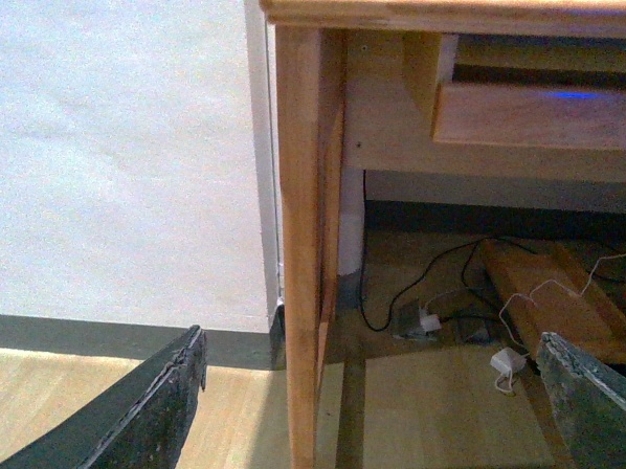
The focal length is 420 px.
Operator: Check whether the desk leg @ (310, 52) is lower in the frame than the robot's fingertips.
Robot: No
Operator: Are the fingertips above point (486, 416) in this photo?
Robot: Yes
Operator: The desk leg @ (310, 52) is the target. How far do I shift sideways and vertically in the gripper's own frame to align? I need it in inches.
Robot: Left by 1.1 inches, up by 1.8 inches
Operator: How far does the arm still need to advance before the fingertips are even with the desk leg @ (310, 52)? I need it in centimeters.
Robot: Approximately 29.2 centimeters
